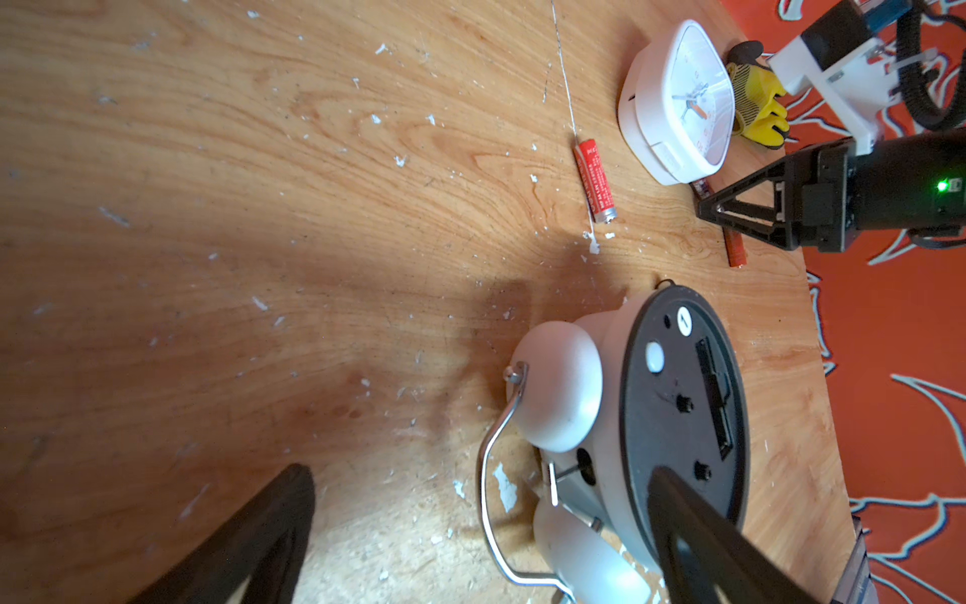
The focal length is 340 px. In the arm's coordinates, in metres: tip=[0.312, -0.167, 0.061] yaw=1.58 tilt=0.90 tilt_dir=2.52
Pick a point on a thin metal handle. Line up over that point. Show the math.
Thin metal handle: pixel (528, 580)
Where the gripper would land: (419, 454)
Error right in the image ~ 0.037 m
Error up in the image ~ -0.041 m
Image right, in the arm's axes = (cos(yaw), sin(yaw)) = (cos(1.58), sin(1.58)) = (-0.009, 1.000)
Image up, in the arm's axes = (-sin(yaw), cos(yaw)) = (-1.000, -0.009)
Move = error right * image right + error up * image up = 0.037 * (-0.009, 1.000) + (-0.041) * (-1.000, -0.009) = (0.041, 0.037) m
New position = tip + move = (0.312, -0.167) + (0.041, 0.037) = (0.353, -0.130) m
Length of the move = sqrt(0.041**2 + 0.037**2) = 0.055 m
Lined up before moving (within 0.02 m)? 0.055 >= 0.02, so no
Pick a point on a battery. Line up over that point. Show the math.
Battery: pixel (585, 152)
Where the gripper would land: (419, 454)
Error right in the image ~ 0.097 m
Error up in the image ~ 0.153 m
Image right, in the arm's axes = (cos(yaw), sin(yaw)) = (cos(1.58), sin(1.58)) = (-0.009, 1.000)
Image up, in the arm's axes = (-sin(yaw), cos(yaw)) = (-1.000, -0.009)
Move = error right * image right + error up * image up = 0.097 * (-0.009, 1.000) + 0.153 * (-1.000, -0.009) = (-0.154, 0.096) m
New position = tip + move = (0.312, -0.167) + (-0.154, 0.096) = (0.158, -0.071) m
Length of the move = sqrt((-0.154)**2 + 0.096**2) = 0.181 m
Lined up before moving (within 0.02 m)? 0.181 >= 0.02, so no
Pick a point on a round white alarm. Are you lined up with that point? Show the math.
Round white alarm: pixel (675, 107)
Where the gripper would land: (419, 454)
Error right in the image ~ 0.170 m
Error up in the image ~ 0.201 m
Image right, in the arm's axes = (cos(yaw), sin(yaw)) = (cos(1.58), sin(1.58)) = (-0.009, 1.000)
Image up, in the arm's axes = (-sin(yaw), cos(yaw)) = (-1.000, -0.009)
Move = error right * image right + error up * image up = 0.170 * (-0.009, 1.000) + 0.201 * (-1.000, -0.009) = (-0.203, 0.168) m
New position = tip + move = (0.312, -0.167) + (-0.203, 0.168) = (0.109, 0.001) m
Length of the move = sqrt((-0.203)**2 + 0.168**2) = 0.264 m
Lined up (within 0.02 m)? 0.264 >= 0.02, so no
